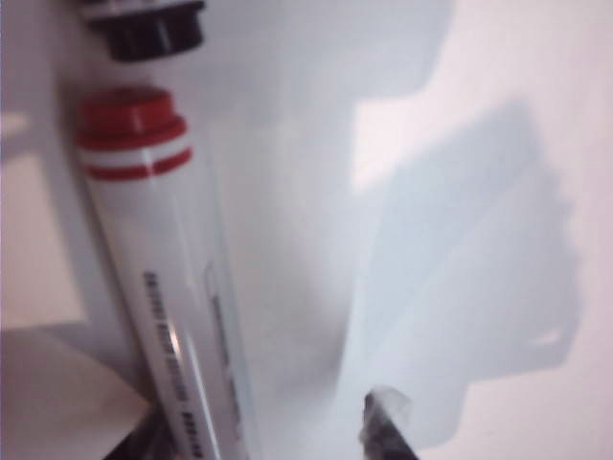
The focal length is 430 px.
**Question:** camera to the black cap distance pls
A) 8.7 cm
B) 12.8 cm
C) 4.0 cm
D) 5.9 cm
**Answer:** D

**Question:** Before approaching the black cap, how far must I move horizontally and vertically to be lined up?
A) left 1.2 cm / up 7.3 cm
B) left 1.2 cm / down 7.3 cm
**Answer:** A

